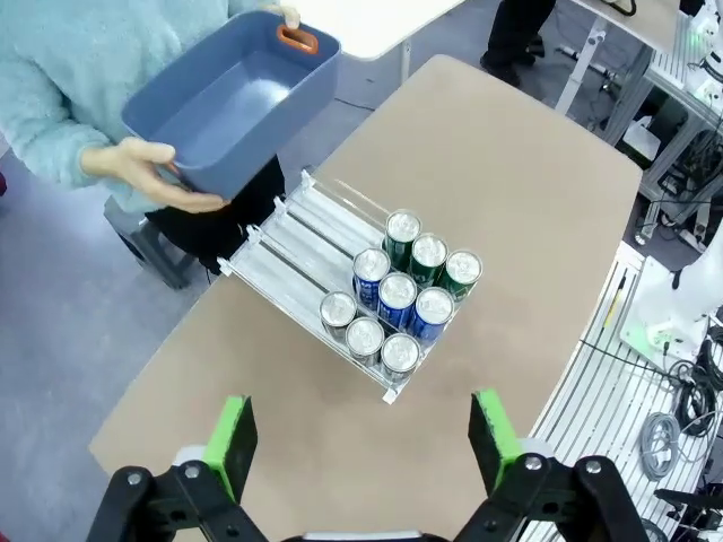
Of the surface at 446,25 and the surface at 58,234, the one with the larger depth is the surface at 446,25.
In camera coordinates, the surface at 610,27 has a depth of 2.36 metres.
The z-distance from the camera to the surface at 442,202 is 0.75 metres.
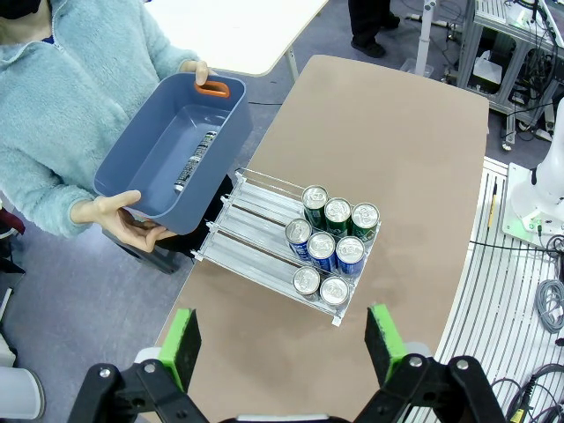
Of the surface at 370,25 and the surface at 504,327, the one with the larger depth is the surface at 370,25.
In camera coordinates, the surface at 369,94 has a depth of 0.86 metres.
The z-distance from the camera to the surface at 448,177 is 0.72 metres.
